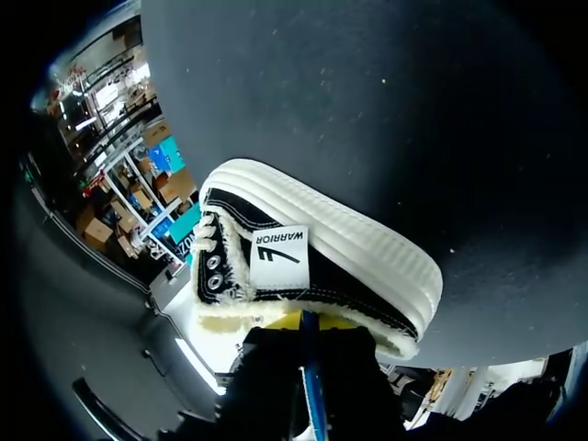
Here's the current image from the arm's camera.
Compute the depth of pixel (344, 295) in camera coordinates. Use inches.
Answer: 3.7 in.
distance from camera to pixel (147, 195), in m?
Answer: 1.789 m.
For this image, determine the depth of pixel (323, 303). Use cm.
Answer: 9.3 cm.
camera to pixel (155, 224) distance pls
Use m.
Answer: 2.162 m.
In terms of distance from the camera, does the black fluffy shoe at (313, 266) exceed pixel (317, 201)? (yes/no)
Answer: No.
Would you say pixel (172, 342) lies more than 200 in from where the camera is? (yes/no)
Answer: No.
